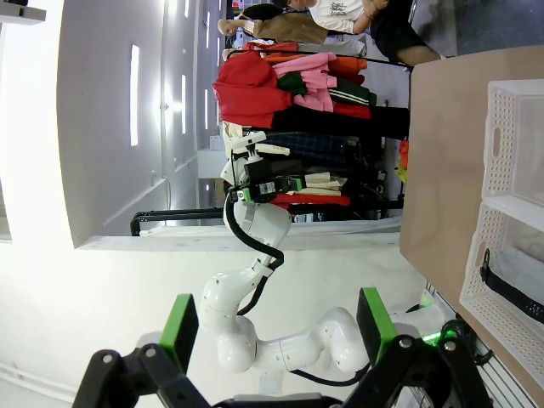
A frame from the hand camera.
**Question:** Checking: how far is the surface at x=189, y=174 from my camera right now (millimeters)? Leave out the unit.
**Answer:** 5054

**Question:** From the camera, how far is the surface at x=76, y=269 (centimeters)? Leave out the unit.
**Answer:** 183.4

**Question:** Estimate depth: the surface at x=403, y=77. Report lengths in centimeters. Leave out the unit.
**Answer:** 235.5

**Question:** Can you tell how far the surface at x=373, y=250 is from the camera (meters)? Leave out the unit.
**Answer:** 1.952

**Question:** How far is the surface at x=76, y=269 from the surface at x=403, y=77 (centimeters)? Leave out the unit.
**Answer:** 299.8

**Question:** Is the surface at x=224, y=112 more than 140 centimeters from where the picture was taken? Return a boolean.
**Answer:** True

